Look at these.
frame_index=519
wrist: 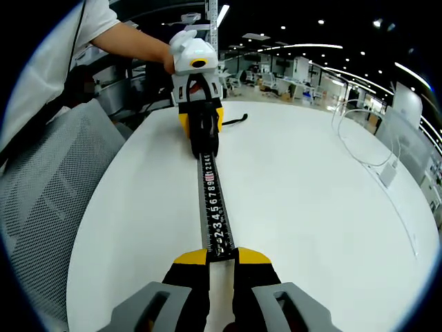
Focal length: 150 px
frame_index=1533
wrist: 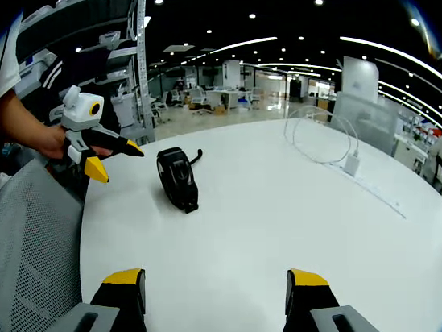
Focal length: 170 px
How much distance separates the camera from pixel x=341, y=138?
~25.5 inches
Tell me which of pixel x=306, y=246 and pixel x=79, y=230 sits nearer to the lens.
Pixel x=306, y=246
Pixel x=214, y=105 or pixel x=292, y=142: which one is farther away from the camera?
Pixel x=214, y=105
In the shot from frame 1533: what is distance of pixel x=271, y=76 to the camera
~200.9 inches
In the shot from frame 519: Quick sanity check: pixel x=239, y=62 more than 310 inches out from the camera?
Nope
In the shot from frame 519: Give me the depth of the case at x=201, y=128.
~8.5 inches
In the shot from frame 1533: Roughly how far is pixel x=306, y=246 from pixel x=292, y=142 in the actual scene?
~16.5 inches
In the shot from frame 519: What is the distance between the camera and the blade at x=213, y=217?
~5.6 inches
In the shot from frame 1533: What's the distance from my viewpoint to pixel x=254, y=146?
~19.6 inches
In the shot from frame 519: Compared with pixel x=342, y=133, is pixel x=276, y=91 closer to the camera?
Nope
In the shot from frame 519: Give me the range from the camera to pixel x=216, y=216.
~5.6 inches
